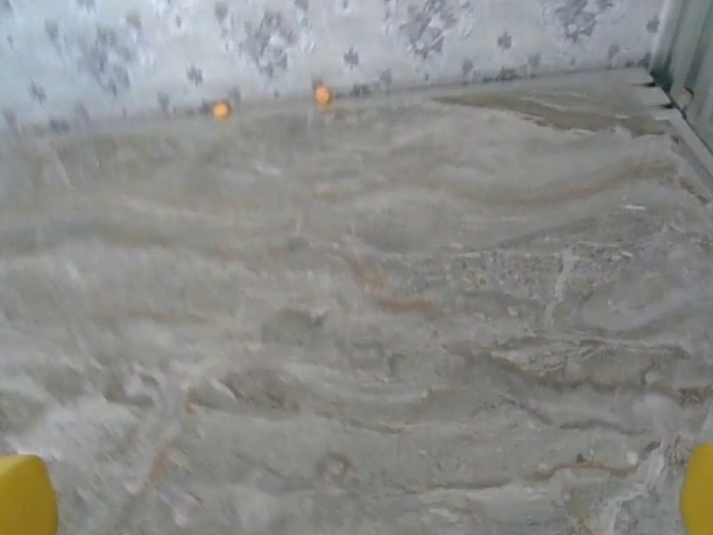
[request] I'd like to know the distance between the point at x=682, y=420 and the point at x=142, y=370.
A. 0.25 meters
B. 0.48 meters
[reply] A
[request] Is the point at x=360, y=512 further away from the camera than the point at x=168, y=182?
A. Yes
B. No
[reply] B
[request] Distance between the point at x=360, y=512 and the point at x=76, y=399 please
A. 0.08 meters
B. 0.14 meters
C. 0.05 meters
[reply] B
[request] In terms of distance from the camera, does the point at x=455, y=176 exceed the point at x=206, y=320?
A. Yes
B. No
[reply] A
[request] Work out how far the point at x=455, y=176 is from the point at x=206, y=320.
A. 0.09 meters
B. 0.32 meters
C. 0.17 meters
[reply] C
[request] depth of the point at x=142, y=370
A. 0.18 meters
B. 0.06 meters
C. 0.31 meters
D. 0.10 meters
[reply] C
[request] Estimate how far from the lens the point at x=76, y=399 is.
A. 0.30 meters
B. 0.21 meters
C. 0.14 meters
[reply] A
[request] Give me the depth of the point at x=682, y=420.
A. 0.06 meters
B. 0.28 meters
C. 0.58 meters
D. 0.13 meters
[reply] B
